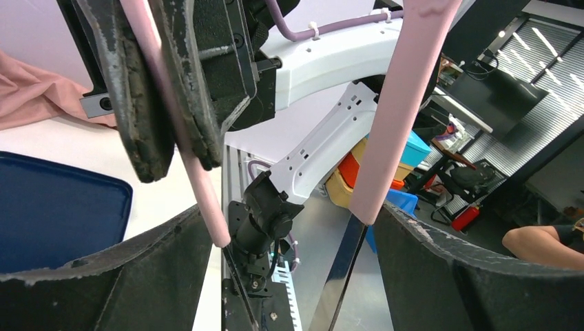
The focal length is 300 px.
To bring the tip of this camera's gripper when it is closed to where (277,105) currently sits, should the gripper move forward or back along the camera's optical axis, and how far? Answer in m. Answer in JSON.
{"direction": "forward", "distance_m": 0.133}

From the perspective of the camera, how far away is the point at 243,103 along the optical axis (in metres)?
0.131

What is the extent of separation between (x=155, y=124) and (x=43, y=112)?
22.99 inches

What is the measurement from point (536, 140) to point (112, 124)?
13.547 ft

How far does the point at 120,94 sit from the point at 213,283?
0.432m

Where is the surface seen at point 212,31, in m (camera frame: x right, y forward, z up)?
(-0.035, 0.123, 0.056)

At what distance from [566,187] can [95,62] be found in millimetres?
4053

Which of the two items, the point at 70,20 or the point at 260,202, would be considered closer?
the point at 70,20

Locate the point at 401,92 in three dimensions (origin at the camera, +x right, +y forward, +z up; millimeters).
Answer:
(34, 96, 24)

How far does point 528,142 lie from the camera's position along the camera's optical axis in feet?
11.103

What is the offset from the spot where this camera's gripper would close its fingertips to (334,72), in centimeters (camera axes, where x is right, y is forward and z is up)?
(4.1, 15.6, 11.6)

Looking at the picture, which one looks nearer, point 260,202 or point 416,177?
point 260,202

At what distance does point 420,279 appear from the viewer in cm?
9.1

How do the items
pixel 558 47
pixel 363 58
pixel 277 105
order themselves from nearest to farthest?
pixel 277 105
pixel 363 58
pixel 558 47

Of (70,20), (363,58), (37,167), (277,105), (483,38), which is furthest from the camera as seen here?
(483,38)

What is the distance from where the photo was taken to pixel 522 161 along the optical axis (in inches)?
132.86

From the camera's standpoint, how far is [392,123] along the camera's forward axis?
0.099 metres

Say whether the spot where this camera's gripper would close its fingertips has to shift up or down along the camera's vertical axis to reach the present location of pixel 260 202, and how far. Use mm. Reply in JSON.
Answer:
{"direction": "down", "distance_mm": 36}

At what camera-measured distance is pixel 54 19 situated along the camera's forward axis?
20.93 inches

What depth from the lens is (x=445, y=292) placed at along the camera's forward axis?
76mm

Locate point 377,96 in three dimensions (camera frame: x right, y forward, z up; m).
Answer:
(0.105, 0.390, 0.091)

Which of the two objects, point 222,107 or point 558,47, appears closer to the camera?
point 222,107

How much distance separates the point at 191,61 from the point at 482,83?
15.963 ft

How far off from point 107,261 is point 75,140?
1.796 feet

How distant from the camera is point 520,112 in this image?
3.552 metres

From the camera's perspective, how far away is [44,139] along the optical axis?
47.1 centimetres

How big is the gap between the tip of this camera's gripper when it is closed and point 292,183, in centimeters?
28.2
